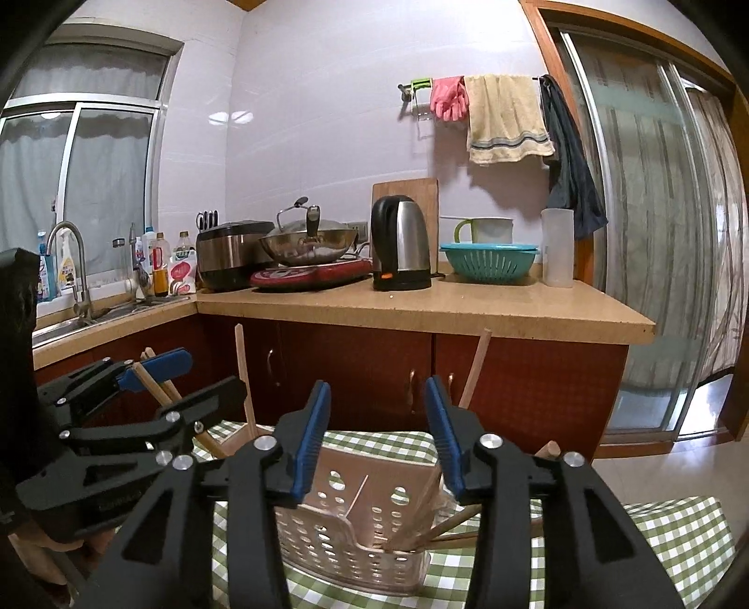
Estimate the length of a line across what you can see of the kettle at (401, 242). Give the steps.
Physical size ≈ 13.9 cm
Endpoints: (371, 244), (428, 241)
Size in pixels = sqrt((428 - 371)^2 + (244 - 241)^2) = 57 px
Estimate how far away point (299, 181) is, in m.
1.17
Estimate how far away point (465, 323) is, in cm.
44.9
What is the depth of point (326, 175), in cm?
110.6
